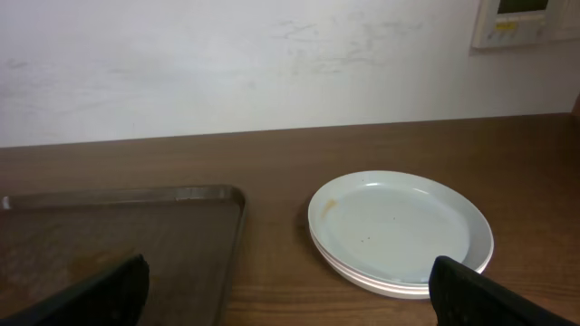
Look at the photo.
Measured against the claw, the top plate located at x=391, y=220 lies right.
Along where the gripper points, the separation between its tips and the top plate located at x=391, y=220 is 21.3 cm.
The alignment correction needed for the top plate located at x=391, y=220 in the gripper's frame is 12.1 cm to the right and 13.4 cm down.
